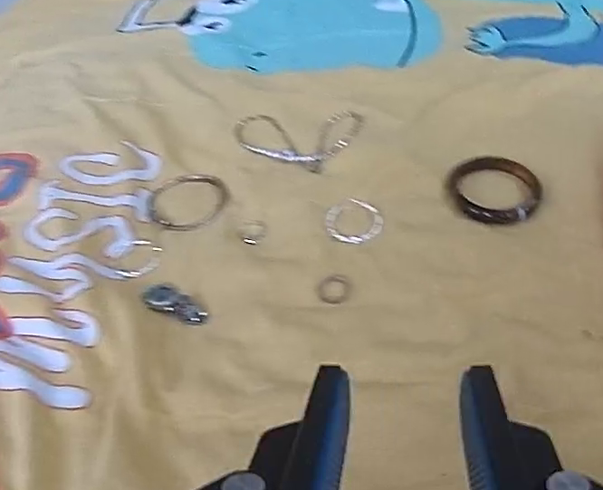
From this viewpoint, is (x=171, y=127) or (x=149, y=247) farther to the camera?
(x=171, y=127)

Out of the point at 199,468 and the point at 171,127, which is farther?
the point at 171,127

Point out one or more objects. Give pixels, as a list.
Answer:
- silver chain (299, 158)
- flat pale ring (355, 222)
- thin silver hoop (189, 202)
- small ring (334, 290)
- dark bangle (495, 190)

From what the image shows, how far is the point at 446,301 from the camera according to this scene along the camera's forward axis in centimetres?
35.2

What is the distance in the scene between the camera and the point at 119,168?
1.648 ft

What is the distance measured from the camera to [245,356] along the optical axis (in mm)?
341

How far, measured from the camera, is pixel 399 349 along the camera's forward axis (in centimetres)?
33.2

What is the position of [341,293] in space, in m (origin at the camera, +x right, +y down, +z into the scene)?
(0.027, 0.032, 0.372)

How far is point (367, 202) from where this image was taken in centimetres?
43.1

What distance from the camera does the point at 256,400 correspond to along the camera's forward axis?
31.7 centimetres

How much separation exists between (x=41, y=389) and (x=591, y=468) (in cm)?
33.9

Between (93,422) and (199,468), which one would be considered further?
(93,422)

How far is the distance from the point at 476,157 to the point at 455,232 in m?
0.093

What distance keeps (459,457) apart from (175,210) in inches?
11.76

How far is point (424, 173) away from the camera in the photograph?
1.459 ft

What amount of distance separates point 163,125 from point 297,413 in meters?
0.348

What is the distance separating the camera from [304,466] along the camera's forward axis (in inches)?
3.34

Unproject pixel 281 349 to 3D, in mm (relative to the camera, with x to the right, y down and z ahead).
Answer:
(-14, 64, 343)
